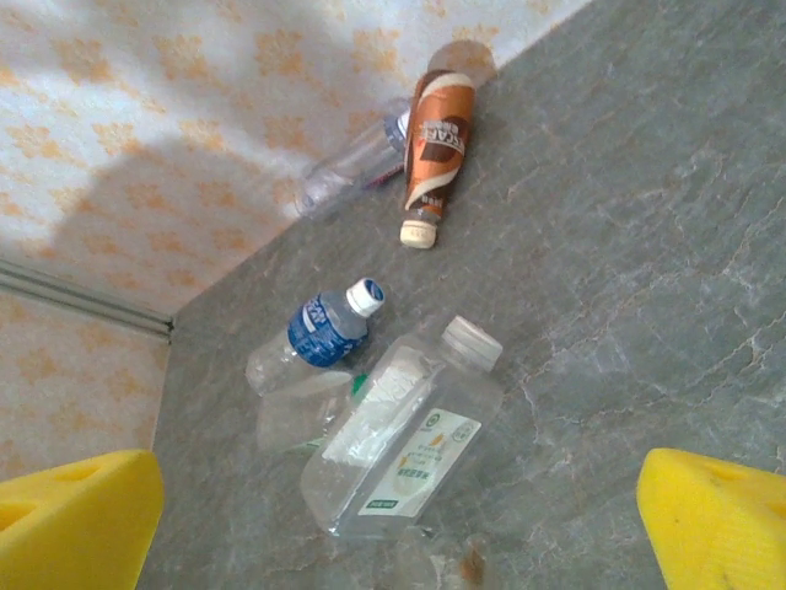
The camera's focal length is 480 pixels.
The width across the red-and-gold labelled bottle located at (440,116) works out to 5 centimeters.
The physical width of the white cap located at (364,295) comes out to 3 centimeters.
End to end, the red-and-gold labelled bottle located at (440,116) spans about 17 centimeters.
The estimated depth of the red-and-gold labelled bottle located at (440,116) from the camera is 44 centimeters.
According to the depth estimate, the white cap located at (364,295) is 43 centimeters from the camera.
